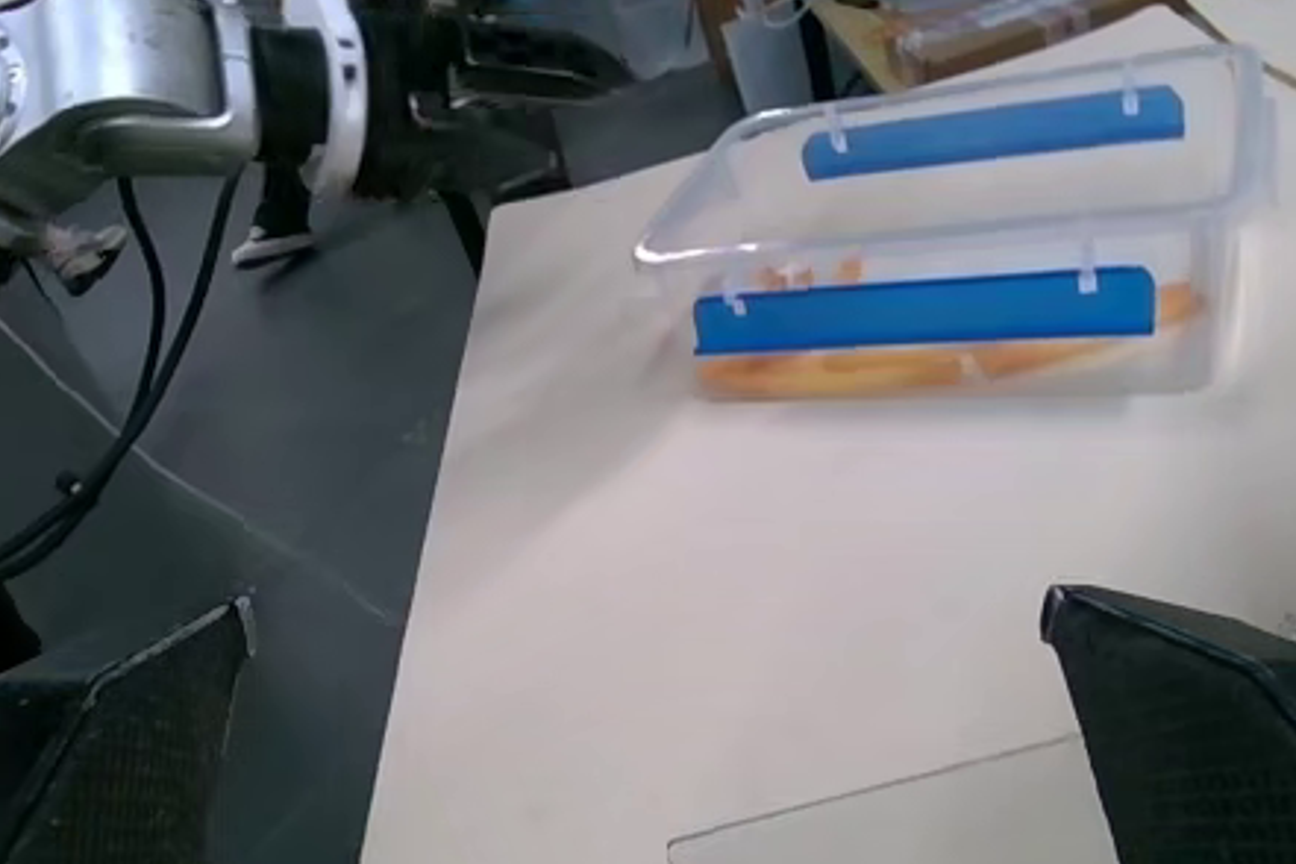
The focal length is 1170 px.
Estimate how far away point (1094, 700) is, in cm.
9.3
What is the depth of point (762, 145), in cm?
48.9
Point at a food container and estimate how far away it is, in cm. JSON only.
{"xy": [1021, 236], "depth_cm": 34.4}
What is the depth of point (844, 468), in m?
0.377
